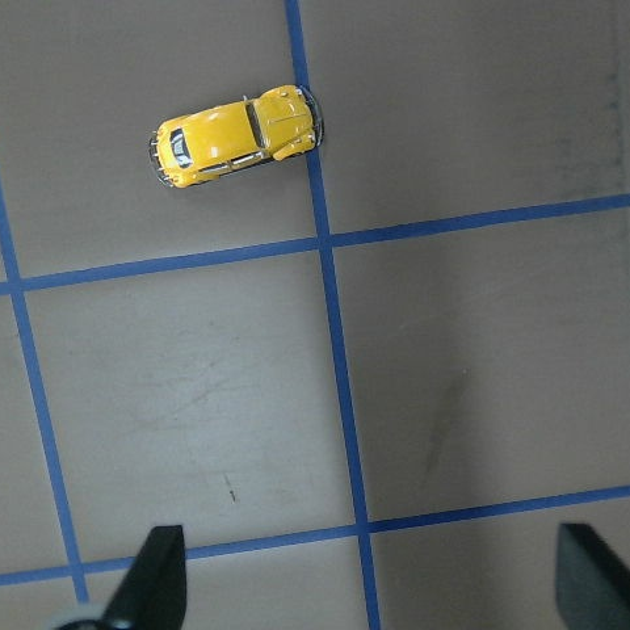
How far from the tips of my gripper is the car?
1. 32.8 centimetres
2. 19.0 centimetres
3. 56.5 centimetres
4. 97.6 centimetres
Answer: 1. 32.8 centimetres
